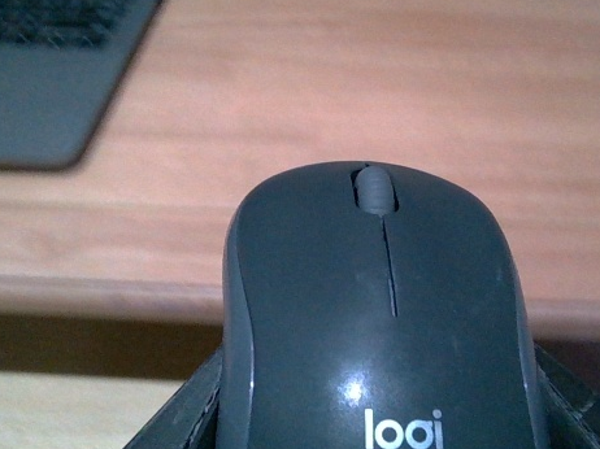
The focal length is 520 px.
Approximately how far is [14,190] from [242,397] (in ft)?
0.635

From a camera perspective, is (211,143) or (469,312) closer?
(469,312)

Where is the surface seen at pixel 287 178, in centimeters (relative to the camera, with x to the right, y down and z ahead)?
(-0.2, -0.9, 10.7)

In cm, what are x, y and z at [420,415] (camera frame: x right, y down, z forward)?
(1.7, 2.7, 7.2)

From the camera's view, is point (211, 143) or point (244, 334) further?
point (211, 143)

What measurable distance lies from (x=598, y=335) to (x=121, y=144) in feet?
0.729

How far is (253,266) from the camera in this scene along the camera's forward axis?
0.298 ft

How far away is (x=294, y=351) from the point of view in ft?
0.258

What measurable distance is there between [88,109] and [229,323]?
20.2 centimetres

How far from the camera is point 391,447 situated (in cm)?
7.0

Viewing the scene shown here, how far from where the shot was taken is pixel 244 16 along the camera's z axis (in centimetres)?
33.6

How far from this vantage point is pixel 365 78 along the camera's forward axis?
0.290 m

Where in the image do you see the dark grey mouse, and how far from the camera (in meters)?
(381, 367), 0.076 meters

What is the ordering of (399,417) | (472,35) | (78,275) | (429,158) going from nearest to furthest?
(399,417) < (78,275) < (429,158) < (472,35)

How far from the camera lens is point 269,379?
0.077 meters

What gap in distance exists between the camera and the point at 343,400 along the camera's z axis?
73mm

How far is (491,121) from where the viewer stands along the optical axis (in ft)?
0.870
